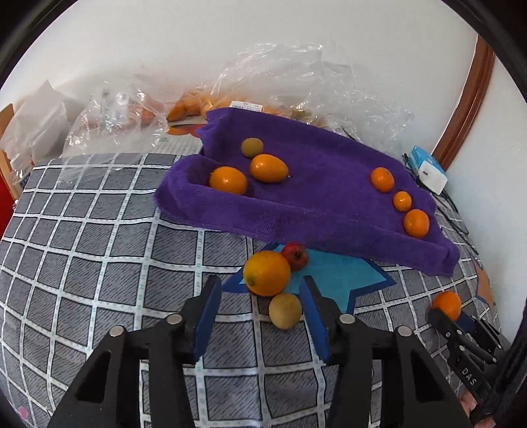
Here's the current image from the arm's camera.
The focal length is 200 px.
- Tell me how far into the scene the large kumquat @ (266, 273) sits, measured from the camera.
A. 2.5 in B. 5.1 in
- B. 5.1 in
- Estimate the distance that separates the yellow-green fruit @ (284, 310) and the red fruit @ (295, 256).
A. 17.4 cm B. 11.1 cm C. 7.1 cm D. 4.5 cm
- D. 4.5 cm
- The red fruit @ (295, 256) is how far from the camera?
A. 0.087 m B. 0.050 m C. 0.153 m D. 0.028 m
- C. 0.153 m
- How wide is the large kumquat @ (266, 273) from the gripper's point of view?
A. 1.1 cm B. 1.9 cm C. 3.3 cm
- C. 3.3 cm
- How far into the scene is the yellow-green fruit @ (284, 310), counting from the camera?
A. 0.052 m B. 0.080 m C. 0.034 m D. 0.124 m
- D. 0.124 m
